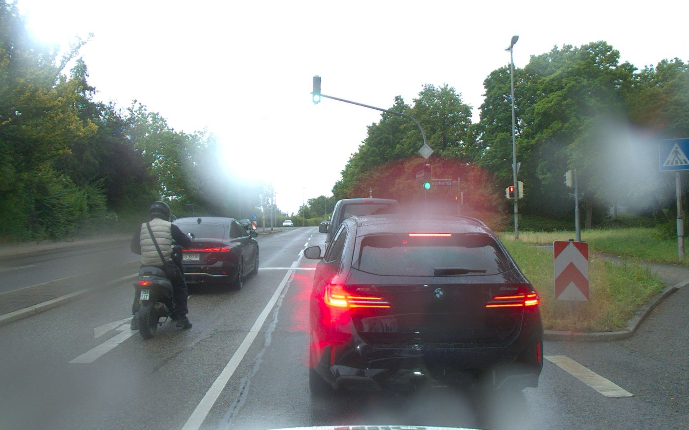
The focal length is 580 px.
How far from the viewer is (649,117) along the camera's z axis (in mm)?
17941

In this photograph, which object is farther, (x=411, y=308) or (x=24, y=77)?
(x=24, y=77)

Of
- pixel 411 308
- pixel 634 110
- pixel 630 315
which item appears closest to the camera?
pixel 411 308

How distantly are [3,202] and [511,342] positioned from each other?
2764cm

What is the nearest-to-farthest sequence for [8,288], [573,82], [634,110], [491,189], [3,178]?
[8,288]
[634,110]
[3,178]
[573,82]
[491,189]

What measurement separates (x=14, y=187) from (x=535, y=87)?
3889 cm

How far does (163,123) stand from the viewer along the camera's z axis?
238 ft

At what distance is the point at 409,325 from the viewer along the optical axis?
410 centimetres

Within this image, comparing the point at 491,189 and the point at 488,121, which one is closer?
the point at 491,189

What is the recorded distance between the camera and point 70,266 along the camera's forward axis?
1797cm

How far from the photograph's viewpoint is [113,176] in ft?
128

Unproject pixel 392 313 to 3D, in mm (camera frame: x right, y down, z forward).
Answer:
(308, 705, 4187)

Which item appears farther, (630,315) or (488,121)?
(488,121)

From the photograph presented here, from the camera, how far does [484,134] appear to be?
5262 cm

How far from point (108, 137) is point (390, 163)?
3463 cm

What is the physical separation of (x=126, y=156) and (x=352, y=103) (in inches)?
1001

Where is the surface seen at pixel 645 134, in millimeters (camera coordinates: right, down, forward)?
(9069, -2247, 17791)

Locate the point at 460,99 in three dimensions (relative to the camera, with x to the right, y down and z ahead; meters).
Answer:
(11.51, -11.07, 60.19)

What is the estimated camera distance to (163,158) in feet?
248

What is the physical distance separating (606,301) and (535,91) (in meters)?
44.3

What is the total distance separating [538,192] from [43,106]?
38598mm

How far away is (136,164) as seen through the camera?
42427mm

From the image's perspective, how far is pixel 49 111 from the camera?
28475mm
